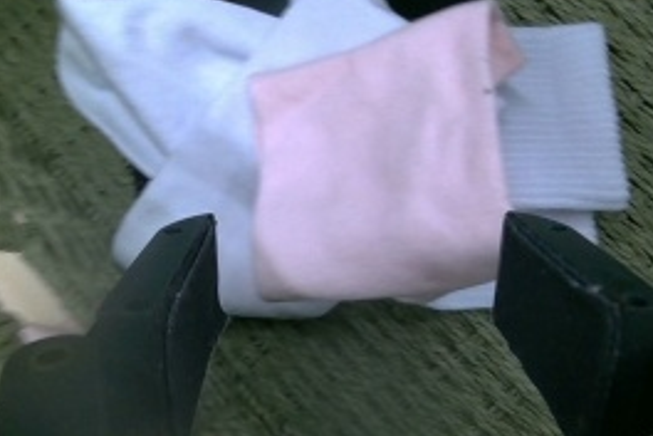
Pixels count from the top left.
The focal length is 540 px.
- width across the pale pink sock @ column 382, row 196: 76 millimetres
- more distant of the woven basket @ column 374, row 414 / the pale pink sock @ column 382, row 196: the woven basket
